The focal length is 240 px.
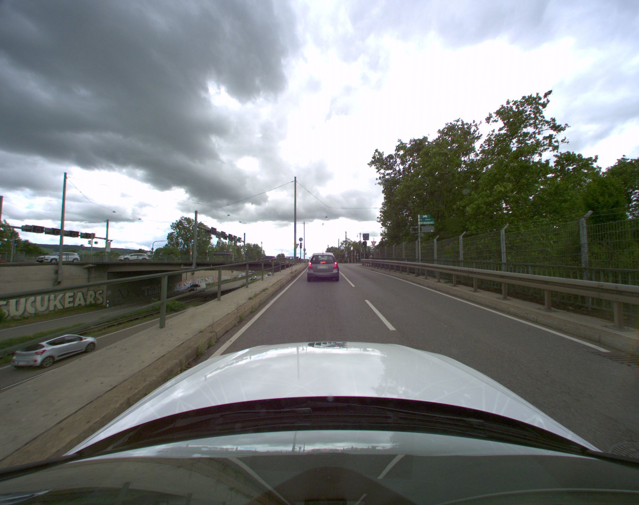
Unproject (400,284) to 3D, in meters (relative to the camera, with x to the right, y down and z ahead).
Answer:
(3.65, 1.56, 11.45)

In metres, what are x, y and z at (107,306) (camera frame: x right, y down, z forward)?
(-32.09, 8.14, 35.39)

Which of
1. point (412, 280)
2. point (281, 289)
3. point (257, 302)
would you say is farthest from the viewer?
point (412, 280)

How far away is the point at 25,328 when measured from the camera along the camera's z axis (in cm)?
2376

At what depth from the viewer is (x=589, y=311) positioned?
5231 millimetres

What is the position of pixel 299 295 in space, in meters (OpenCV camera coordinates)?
(-0.86, 1.57, 8.55)

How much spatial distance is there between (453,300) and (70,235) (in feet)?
229

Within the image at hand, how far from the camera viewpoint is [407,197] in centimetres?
1748

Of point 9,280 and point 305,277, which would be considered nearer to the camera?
point 305,277

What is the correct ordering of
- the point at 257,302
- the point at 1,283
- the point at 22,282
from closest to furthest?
the point at 257,302, the point at 1,283, the point at 22,282

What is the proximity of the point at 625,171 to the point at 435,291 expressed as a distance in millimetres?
49948

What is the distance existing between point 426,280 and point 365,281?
9.62 feet

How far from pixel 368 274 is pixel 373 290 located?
739 centimetres

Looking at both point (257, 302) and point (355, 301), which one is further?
point (355, 301)

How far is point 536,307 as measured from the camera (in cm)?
574

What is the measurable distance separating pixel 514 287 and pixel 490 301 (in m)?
1.42

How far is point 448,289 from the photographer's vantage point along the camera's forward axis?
29.2 feet

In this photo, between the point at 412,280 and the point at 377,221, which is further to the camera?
the point at 377,221

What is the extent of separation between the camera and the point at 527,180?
1336 centimetres

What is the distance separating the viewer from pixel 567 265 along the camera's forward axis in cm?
576

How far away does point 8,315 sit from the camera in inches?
1025

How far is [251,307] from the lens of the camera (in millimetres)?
6264

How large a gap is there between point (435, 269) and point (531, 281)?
5052mm
